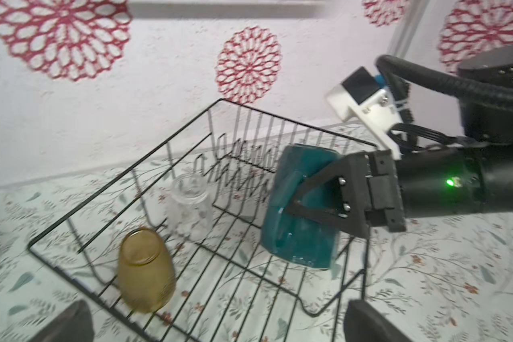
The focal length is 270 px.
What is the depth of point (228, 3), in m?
0.507
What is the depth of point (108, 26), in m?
0.444
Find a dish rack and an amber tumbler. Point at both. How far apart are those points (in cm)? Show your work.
Dish rack: pixel (246, 313), depth ≈ 35.6 cm
Amber tumbler: pixel (144, 268), depth ≈ 29.2 cm
Difference across the image ≈ 13.9 cm
Depth difference = 35.6 - 29.2 = 6.4 cm
Distance = sqrt(difference across the image^2 + depth difference^2) = sqrt(13.9^2 + 6.4^2) = 15.3 cm
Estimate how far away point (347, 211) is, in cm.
23.4
